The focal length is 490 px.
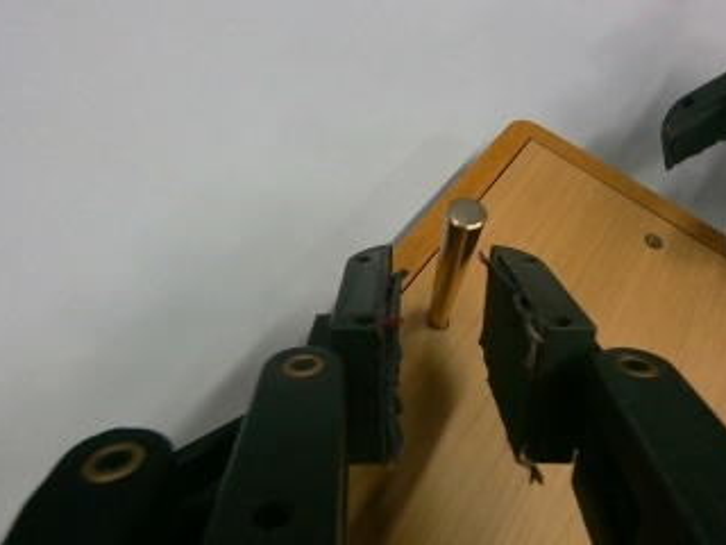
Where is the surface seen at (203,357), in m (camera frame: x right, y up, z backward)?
(-0.042, -0.022, -0.132)

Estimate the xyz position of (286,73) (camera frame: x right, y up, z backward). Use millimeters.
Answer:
(-30, 78, -196)

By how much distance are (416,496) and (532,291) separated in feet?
0.167

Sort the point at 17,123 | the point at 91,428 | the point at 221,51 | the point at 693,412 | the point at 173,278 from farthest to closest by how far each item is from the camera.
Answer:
the point at 221,51 → the point at 17,123 → the point at 173,278 → the point at 91,428 → the point at 693,412

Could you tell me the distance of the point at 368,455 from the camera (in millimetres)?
71

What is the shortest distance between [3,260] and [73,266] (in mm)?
19

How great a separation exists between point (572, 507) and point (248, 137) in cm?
14.9

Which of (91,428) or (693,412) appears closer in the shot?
(693,412)

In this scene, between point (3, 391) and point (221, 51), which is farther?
point (221, 51)

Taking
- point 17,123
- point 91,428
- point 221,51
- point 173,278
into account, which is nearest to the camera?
point 91,428

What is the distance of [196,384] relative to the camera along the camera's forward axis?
0.420ft

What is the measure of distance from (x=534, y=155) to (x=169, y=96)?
0.430 feet

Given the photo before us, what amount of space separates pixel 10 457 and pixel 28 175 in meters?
0.087

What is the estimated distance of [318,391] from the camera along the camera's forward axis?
58mm

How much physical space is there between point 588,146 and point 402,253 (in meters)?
0.114

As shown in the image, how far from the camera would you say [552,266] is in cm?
13.2

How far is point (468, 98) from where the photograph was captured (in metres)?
0.199

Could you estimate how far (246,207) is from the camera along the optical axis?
0.159 metres

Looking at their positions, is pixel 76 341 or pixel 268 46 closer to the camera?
pixel 76 341

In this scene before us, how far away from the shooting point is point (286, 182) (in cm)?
16.6

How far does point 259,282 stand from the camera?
0.145 m

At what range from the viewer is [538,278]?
82mm

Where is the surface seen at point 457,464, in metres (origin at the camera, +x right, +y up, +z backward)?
(0.020, -0.041, -0.104)
